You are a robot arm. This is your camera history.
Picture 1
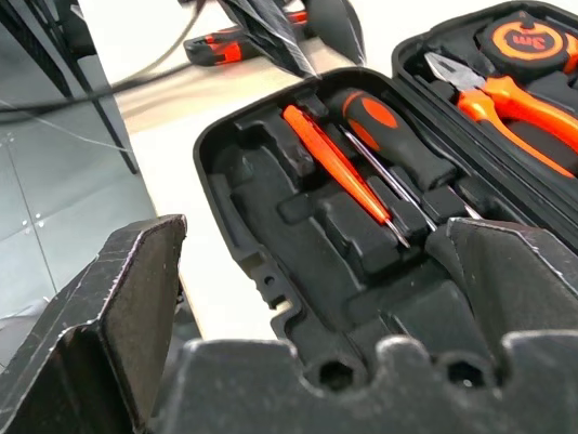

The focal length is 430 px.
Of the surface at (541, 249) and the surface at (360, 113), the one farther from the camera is the surface at (360, 113).
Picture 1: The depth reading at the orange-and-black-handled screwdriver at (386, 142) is 25.6cm.
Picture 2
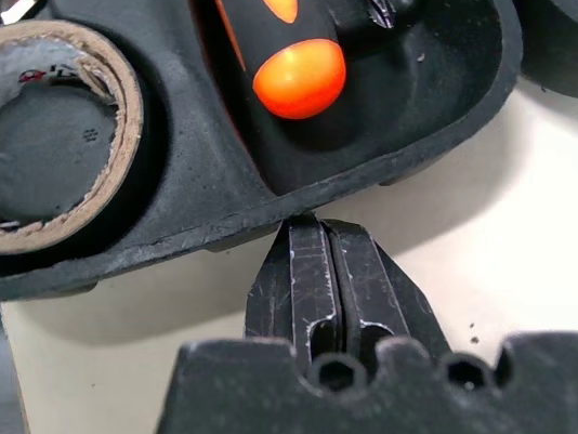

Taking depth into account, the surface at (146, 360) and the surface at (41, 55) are 7.9cm apart.
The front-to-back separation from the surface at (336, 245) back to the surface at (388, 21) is 2.8cm.
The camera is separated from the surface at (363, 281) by 7.1cm.
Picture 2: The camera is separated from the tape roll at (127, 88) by 9.4cm.
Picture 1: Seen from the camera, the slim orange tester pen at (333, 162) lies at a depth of 25.1cm.
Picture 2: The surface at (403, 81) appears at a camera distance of 12.5cm.
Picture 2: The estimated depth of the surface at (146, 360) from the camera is 10.6cm.
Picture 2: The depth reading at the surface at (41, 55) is 10.4cm.
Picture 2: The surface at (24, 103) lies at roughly 11.0cm from the camera.
